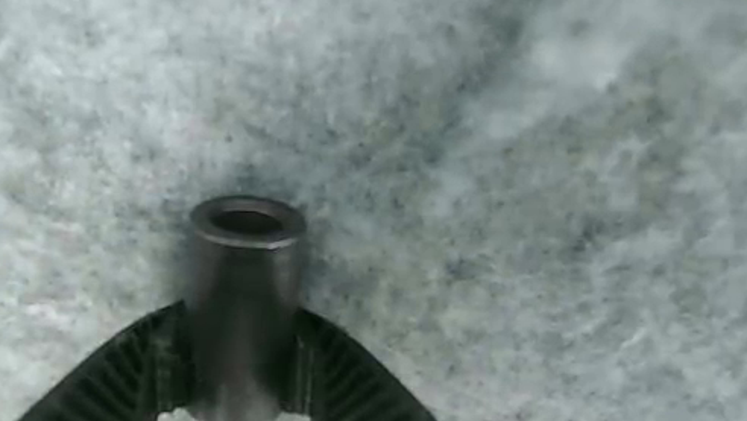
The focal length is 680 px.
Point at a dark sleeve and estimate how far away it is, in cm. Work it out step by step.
Position in the image: (245, 288)
Edges: (186, 308), (295, 316)
Size in the image = sqrt((295 - 186)^2 + (316 - 308)^2) = 109 px
True size: about 1.7 cm
Distance from the camera = focal length * true size / size in the image = 680 * 1.7 / 109 = 10.6 cm
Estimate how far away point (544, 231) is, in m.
0.113
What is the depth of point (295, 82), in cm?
10.4
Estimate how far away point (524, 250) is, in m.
0.114
